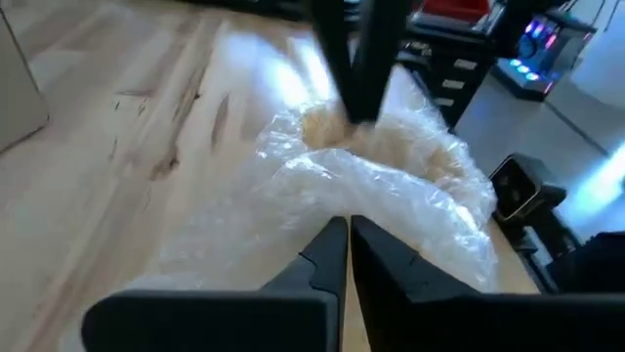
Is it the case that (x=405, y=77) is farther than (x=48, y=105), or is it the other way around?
(x=405, y=77)

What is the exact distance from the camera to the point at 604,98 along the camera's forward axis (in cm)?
225.1

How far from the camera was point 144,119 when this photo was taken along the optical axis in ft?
0.912

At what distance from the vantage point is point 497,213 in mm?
265

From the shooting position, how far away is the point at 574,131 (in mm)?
1888

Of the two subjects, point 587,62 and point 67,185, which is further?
point 587,62

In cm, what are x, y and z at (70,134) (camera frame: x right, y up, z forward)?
(-19.4, 3.5, 24.9)

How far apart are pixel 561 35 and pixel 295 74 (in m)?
2.378

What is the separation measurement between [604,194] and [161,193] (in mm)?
1935

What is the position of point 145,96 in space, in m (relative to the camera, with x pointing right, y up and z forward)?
(-0.163, 0.080, 0.303)

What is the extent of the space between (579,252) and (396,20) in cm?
23.1

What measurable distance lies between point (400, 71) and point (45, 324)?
18.07 inches

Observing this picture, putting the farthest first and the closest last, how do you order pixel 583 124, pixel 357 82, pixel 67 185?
pixel 583 124
pixel 67 185
pixel 357 82

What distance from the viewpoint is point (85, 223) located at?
0.197m

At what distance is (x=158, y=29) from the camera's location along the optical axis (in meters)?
0.409

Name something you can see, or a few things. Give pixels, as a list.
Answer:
- bubble wrap (336, 199)

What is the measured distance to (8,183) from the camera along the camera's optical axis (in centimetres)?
20.7

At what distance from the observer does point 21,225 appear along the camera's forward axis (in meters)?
0.188
